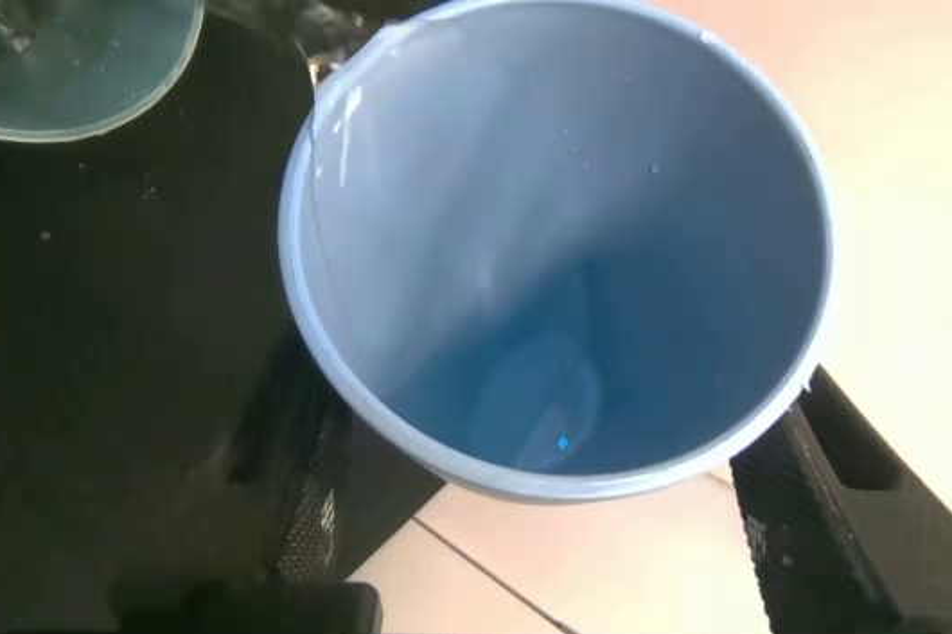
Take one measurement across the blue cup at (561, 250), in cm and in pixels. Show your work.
Physical size ≈ 7.5 cm
Edges: (281, 250), (832, 250)
Size in pixels = 832 − 281 = 551 px
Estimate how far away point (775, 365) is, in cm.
8.1
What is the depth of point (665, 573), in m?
0.456
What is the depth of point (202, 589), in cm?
6.3
